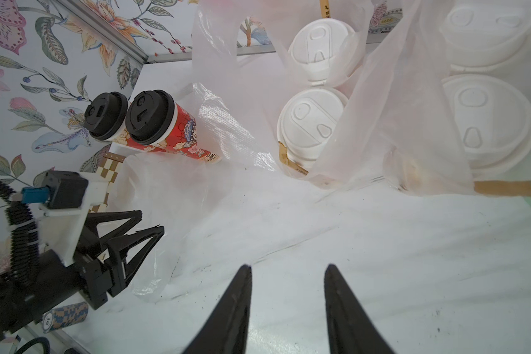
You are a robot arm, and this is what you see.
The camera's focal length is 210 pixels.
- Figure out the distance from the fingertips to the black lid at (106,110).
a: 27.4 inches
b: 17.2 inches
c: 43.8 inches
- b: 17.2 inches
